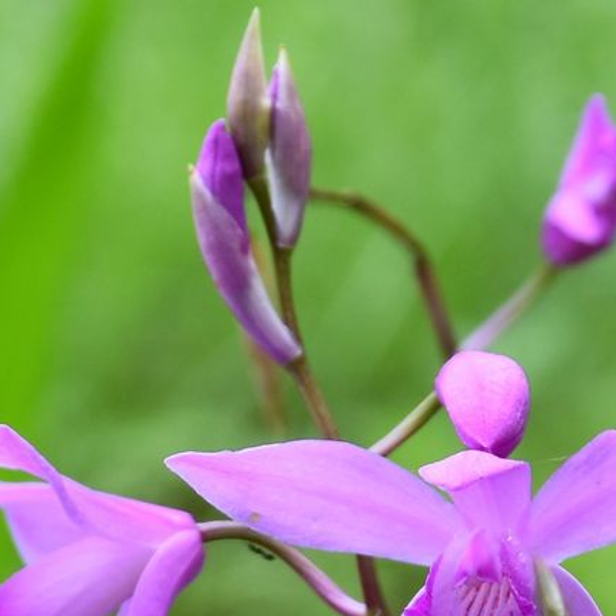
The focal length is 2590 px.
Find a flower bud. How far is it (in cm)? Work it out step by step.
Position in the image: (288, 154)
Edge pixels: (282, 49), (291, 247)
Apparent size = sqrt((291 - 282)**2 + (247 - 49)**2) = 198 px
Physical size ~ 1.8 cm
Depth = focal length * physical size / apparent size = 2590 * 1.8 / 198 = 23.5 cm
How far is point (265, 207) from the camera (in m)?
0.237
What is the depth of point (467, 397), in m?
0.213
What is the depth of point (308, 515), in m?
0.218
